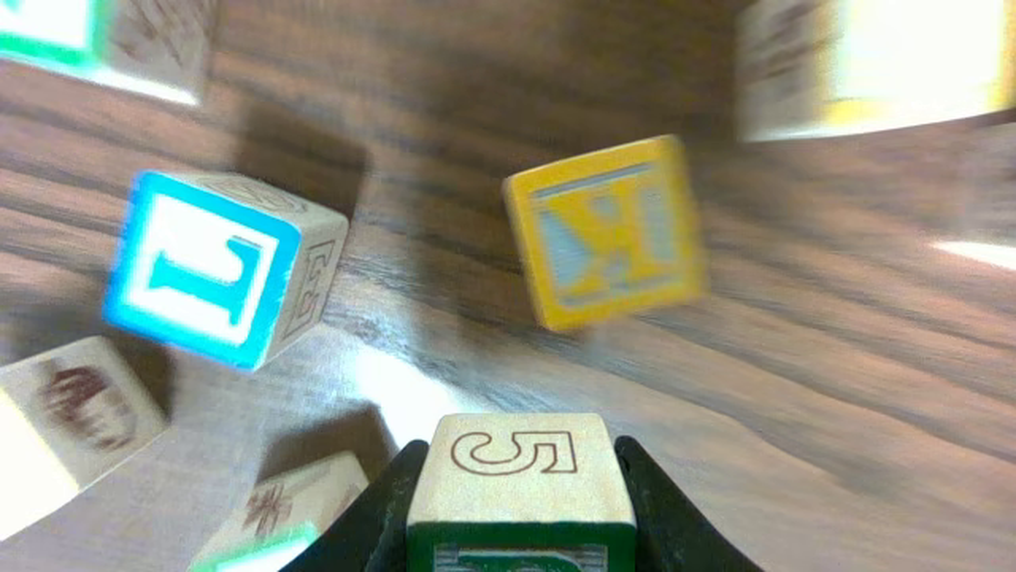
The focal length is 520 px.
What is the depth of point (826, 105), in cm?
9.2
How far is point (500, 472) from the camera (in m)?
0.078
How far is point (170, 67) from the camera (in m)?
0.105
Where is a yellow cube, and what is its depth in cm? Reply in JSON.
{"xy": [600, 205], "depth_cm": 9.4}
